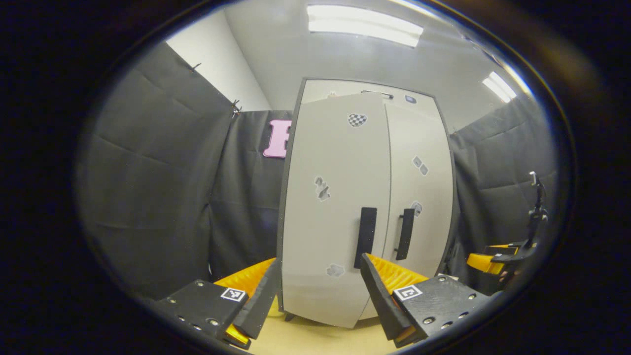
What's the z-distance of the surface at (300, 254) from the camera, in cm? It's about 37.8 cm away.
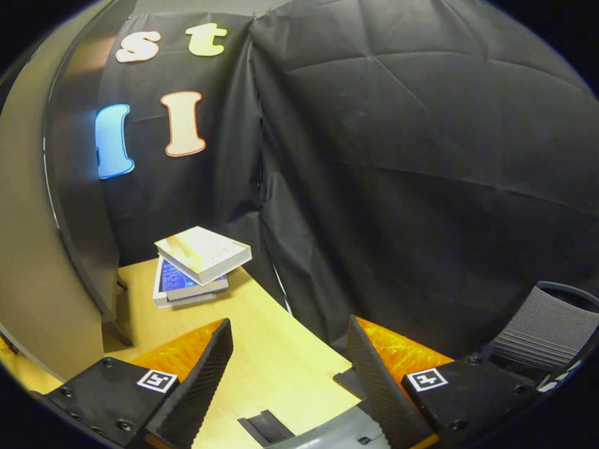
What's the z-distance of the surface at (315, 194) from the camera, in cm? It's about 74.9 cm away.
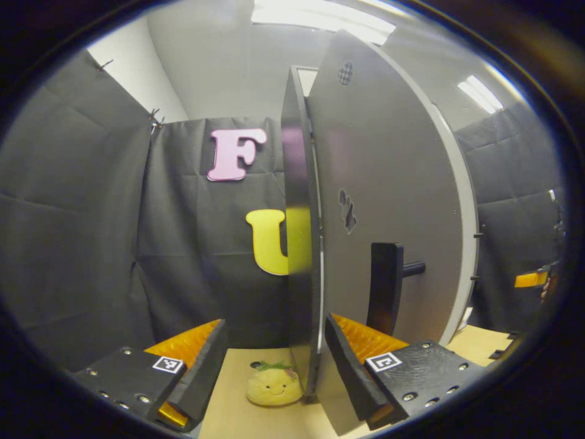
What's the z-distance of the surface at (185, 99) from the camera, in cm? It's about 160.3 cm away.
